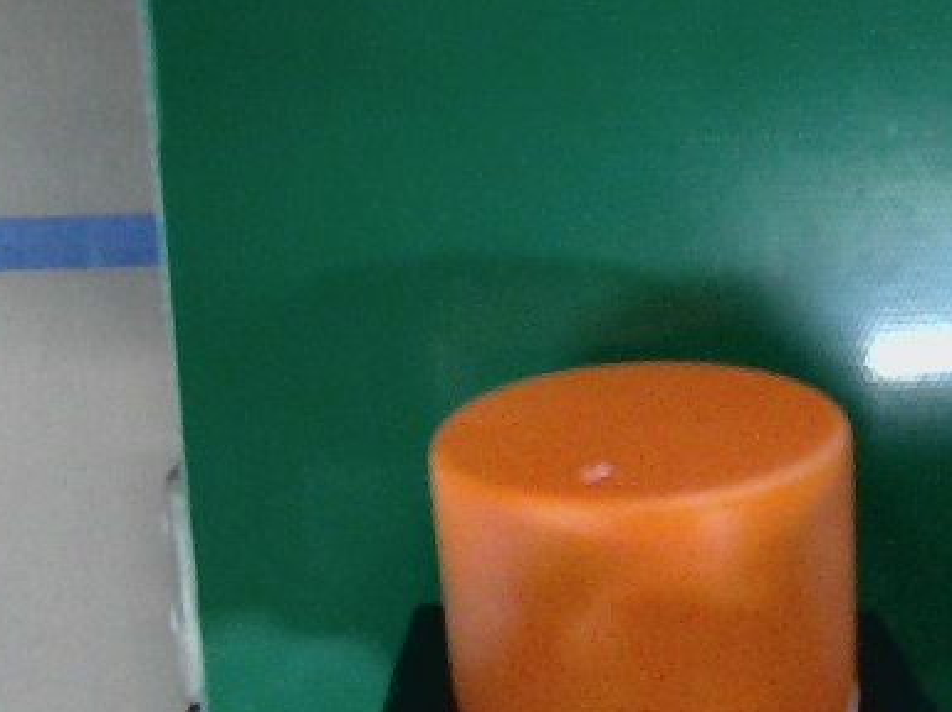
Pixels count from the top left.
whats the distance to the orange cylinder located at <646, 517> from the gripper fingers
2 in.
